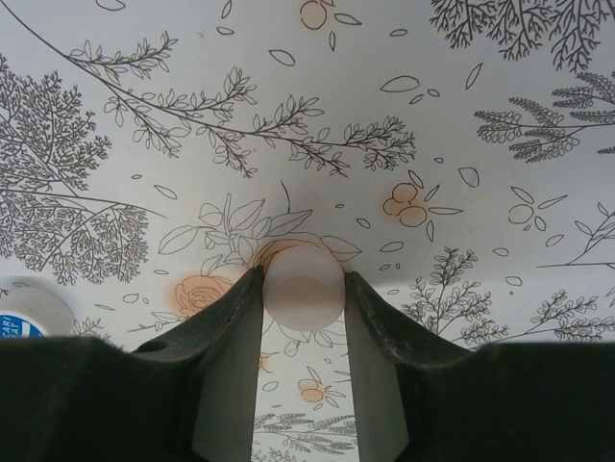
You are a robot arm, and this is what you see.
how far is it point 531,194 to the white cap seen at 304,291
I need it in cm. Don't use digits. nine centimetres
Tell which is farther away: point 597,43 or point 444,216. point 444,216
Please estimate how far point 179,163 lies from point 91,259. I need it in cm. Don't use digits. six centimetres
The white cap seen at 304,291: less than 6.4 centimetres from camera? no
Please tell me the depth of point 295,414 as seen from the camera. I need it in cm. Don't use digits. twenty centimetres
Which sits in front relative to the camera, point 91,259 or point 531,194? point 531,194
